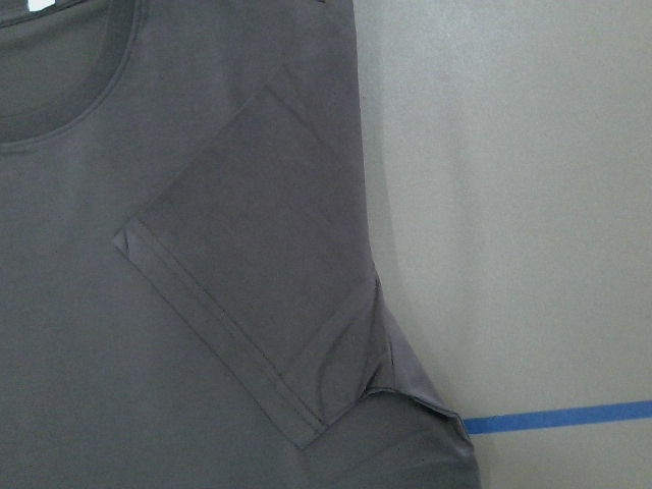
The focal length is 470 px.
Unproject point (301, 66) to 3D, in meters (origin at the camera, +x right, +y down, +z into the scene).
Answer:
(-0.016, -0.107, 0.285)

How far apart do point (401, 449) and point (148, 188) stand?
22.2cm

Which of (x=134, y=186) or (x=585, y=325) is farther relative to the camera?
(x=134, y=186)

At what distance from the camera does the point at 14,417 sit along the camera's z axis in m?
0.309

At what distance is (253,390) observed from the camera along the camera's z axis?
288mm

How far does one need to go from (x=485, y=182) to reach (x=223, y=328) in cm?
18.0

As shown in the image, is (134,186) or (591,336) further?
(134,186)

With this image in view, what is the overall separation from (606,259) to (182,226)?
25.2 centimetres

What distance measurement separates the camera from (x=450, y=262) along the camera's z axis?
0.912 ft

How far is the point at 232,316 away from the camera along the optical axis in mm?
291

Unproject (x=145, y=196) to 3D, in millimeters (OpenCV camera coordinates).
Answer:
(-115, -30, 297)

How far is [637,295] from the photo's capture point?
0.874 feet

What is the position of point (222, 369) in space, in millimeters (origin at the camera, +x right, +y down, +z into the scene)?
(-65, 78, 292)

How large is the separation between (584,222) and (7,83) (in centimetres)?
37.1

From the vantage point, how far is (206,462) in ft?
0.965

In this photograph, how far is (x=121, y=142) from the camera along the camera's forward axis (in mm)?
299

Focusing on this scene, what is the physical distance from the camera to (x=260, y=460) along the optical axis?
0.951 ft

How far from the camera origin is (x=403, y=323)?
0.282 meters

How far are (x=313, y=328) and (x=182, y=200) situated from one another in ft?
0.373

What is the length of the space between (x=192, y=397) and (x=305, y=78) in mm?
209
